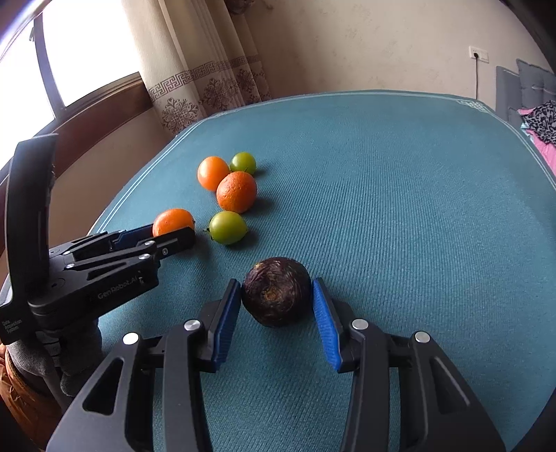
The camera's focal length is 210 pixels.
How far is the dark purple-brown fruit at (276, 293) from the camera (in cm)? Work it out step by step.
True size ≈ 3.9 cm
Opposite edges: (276, 257), (276, 327)
Apparent size = 327 - 257 = 70 px
Depth = focal length · true size / apparent size = 210 · 3.9 / 70 = 11.7 cm
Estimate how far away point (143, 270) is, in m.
0.101
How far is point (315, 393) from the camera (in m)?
0.089
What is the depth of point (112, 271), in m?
0.089
